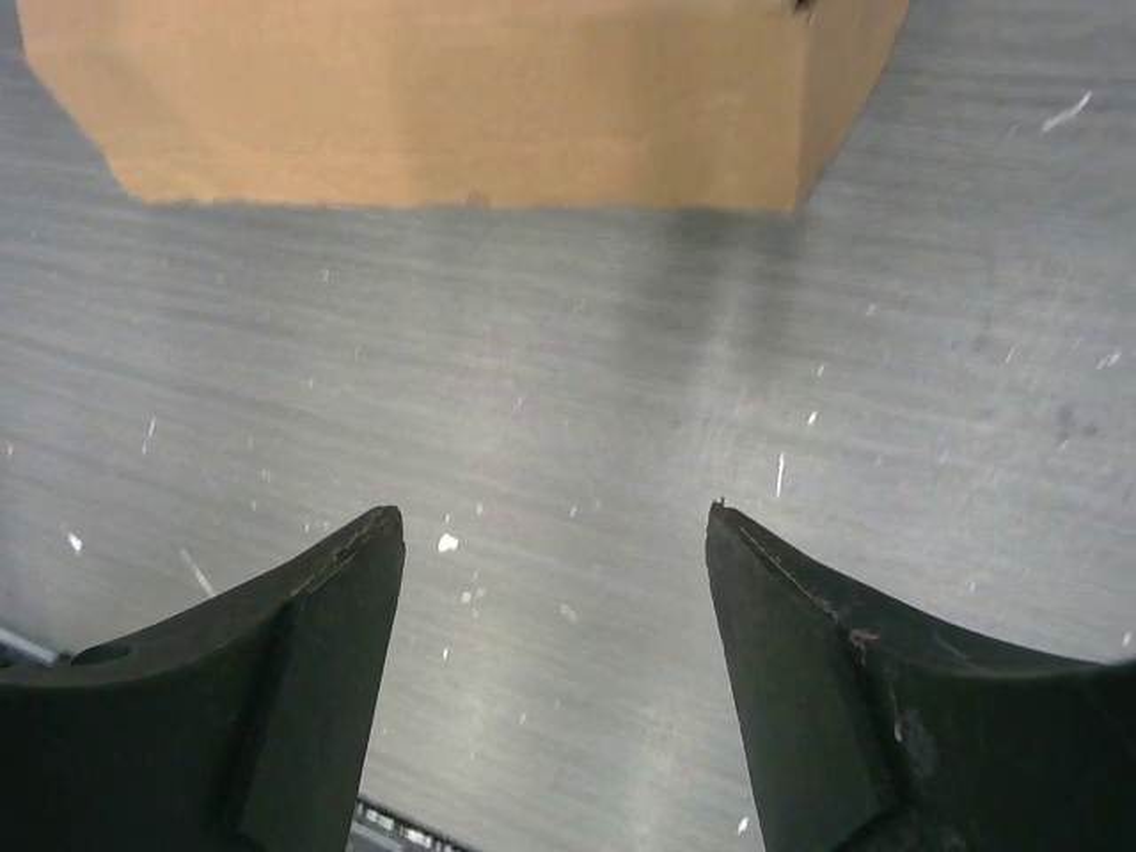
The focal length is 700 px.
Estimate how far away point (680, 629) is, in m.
0.29
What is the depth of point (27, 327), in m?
0.39
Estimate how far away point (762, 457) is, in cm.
25.6
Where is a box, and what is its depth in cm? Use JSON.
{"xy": [277, 102], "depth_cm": 21.6}
